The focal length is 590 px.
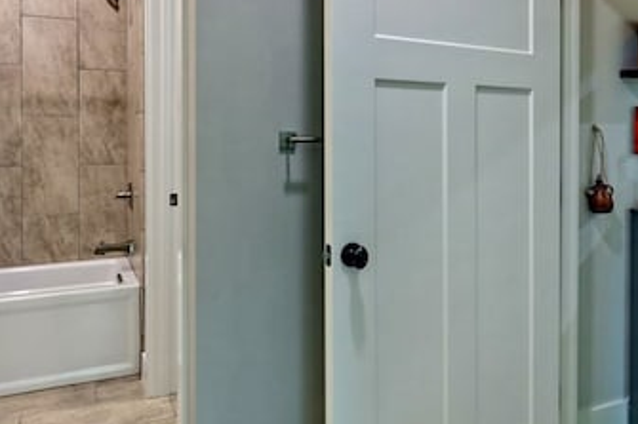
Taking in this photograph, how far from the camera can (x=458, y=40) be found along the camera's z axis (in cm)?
166

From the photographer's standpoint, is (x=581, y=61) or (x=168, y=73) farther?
(x=168, y=73)

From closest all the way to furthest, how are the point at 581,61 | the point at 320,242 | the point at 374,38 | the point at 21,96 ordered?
the point at 374,38, the point at 320,242, the point at 581,61, the point at 21,96

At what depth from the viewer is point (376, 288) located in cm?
160

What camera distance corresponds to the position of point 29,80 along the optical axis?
11.7ft

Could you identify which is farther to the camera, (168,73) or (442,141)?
(168,73)

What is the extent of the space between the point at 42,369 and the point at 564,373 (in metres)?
2.48

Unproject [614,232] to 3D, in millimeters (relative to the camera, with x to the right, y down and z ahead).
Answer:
(1190, 82, 2307)

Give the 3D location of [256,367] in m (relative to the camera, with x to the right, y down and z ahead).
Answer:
(-0.18, 0.45, 1.79)

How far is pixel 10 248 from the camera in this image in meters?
3.63

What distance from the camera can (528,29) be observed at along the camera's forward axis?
1.81 m

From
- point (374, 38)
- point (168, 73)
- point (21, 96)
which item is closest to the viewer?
point (374, 38)

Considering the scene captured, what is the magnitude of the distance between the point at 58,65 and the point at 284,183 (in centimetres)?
248

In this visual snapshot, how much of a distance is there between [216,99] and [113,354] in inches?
81.6

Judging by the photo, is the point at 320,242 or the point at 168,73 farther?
the point at 168,73

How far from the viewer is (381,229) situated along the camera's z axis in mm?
1595

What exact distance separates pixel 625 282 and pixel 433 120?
4.24ft

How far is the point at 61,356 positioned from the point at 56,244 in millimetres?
821

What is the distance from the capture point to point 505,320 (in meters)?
1.85

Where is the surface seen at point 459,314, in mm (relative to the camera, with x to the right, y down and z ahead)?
(421, 300, 1749)

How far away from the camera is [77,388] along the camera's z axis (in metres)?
3.14

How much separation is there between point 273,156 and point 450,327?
2.36 ft

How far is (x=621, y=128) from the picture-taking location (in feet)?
7.53
